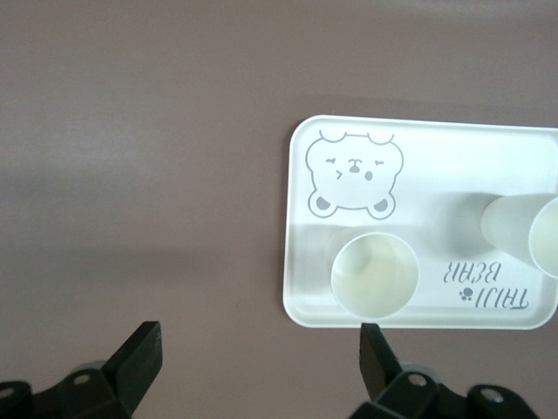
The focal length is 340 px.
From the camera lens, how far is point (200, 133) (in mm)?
342

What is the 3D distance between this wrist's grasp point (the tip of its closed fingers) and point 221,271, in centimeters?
20.4

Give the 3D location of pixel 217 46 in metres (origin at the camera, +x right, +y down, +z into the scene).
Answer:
(-0.064, -0.165, 0.333)

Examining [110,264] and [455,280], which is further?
[455,280]

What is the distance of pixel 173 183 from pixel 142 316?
5.81 inches

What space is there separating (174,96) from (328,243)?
0.217 m

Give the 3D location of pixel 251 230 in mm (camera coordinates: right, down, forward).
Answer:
(-32, 19, 358)

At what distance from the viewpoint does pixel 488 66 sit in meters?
0.351

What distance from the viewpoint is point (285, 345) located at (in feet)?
1.232

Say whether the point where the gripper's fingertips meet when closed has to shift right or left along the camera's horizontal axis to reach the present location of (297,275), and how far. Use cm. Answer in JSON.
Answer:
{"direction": "right", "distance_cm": 2.7}

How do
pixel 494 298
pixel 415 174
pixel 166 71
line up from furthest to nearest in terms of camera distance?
1. pixel 494 298
2. pixel 415 174
3. pixel 166 71

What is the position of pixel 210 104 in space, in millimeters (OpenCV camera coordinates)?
(-72, -110, 340)

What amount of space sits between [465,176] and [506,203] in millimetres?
48

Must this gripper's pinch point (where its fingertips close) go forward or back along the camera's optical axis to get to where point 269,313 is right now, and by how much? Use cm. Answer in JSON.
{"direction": "forward", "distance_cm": 20.6}

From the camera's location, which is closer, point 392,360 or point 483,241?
point 392,360

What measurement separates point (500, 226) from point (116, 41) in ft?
1.378

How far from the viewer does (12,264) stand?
34.8 centimetres

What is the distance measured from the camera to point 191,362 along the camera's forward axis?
37.2cm

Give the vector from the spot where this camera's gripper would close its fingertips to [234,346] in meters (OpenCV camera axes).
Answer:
(-0.042, 0.084, 0.208)

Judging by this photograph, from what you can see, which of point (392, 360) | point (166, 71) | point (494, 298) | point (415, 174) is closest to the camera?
point (392, 360)

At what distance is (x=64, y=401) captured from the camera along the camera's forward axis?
0.313 ft

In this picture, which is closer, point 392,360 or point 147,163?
point 392,360

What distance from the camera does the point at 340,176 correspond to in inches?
13.93

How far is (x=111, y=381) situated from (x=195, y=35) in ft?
1.048

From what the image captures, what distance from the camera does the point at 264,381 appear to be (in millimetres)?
379

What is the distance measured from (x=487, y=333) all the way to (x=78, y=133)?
49.6cm

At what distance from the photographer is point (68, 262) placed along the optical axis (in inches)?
13.81
